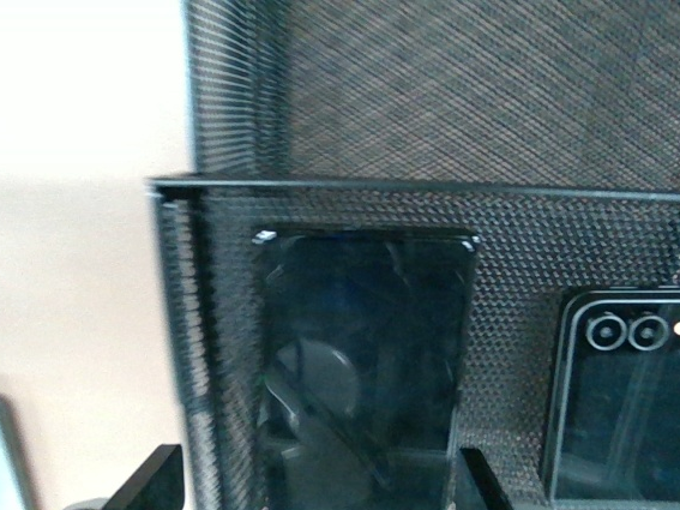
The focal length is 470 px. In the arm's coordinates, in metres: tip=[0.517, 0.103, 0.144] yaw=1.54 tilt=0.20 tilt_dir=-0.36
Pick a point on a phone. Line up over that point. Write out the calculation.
Phone: at (641, 432)
Going straight down, the gripper lands at: (328, 431)
Offset right in the picture ~ 0.112 m
Offset up in the picture ~ 0.009 m
Picture right, in the arm's axes = (cos(yaw), sin(yaw)) = (cos(1.54), sin(1.54)) = (0.031, 1.000)
Picture up, in the arm's axes = (-sin(yaw), cos(yaw)) = (-1.000, 0.031)
Move = offset right * picture right + offset up * picture up = 0.112 * (0.031, 1.000) + 0.009 * (-1.000, 0.031) = (-0.006, 0.112) m
Target = tip + move = (0.517, 0.103) + (-0.006, 0.112) = (0.511, 0.215) m
Distance to move = sqrt((-0.006)**2 + 0.112**2) = 0.112 m
Lined up already (within 0.02 m)? 0.112 >= 0.02, so no
